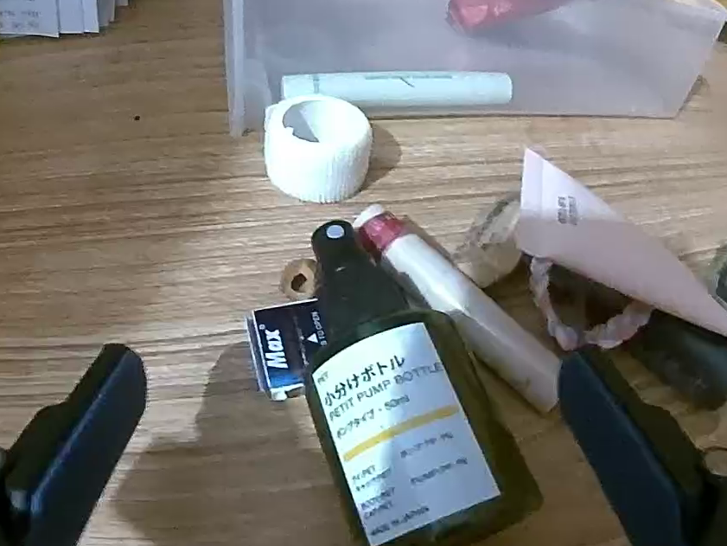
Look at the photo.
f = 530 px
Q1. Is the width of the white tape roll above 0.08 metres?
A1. no

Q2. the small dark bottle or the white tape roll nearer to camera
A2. Between the small dark bottle and the white tape roll, the one more in the foreground is the small dark bottle.

